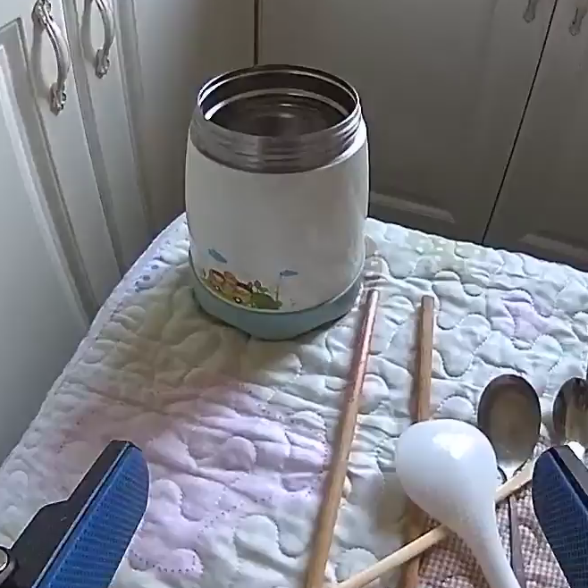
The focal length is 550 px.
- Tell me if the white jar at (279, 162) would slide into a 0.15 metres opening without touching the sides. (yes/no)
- Yes.
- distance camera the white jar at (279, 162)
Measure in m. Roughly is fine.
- 0.24 metres.
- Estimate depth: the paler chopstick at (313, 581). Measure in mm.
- 225 millimetres.
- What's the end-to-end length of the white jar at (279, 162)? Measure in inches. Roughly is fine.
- 6 inches.
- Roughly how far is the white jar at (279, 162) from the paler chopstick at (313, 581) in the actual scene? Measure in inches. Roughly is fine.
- 7 inches.
